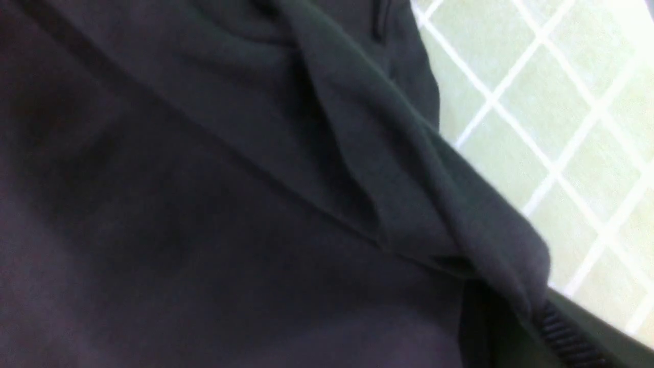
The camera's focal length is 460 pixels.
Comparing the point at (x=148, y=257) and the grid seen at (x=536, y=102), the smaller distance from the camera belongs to the point at (x=148, y=257).
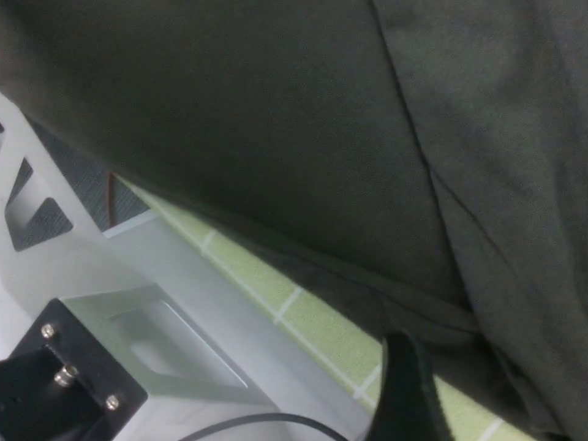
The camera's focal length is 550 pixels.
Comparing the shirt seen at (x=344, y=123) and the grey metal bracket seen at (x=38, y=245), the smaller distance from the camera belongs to the shirt.
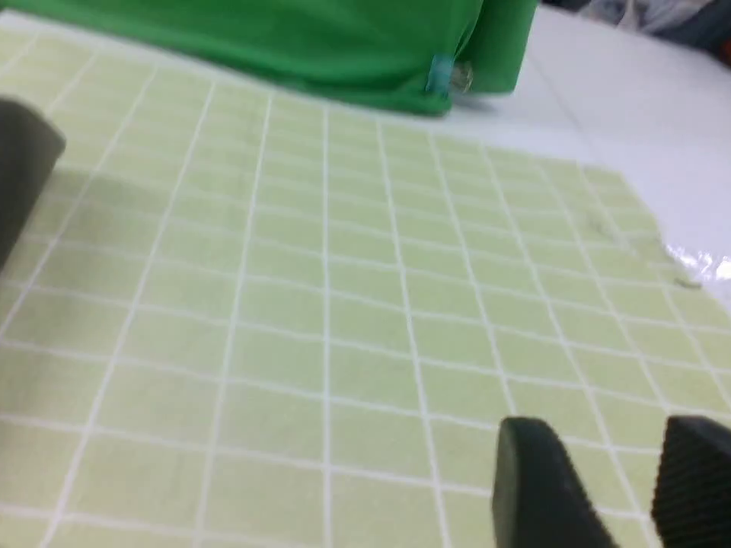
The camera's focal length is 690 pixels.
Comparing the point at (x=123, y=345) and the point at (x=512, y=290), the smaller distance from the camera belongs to the point at (x=123, y=345).
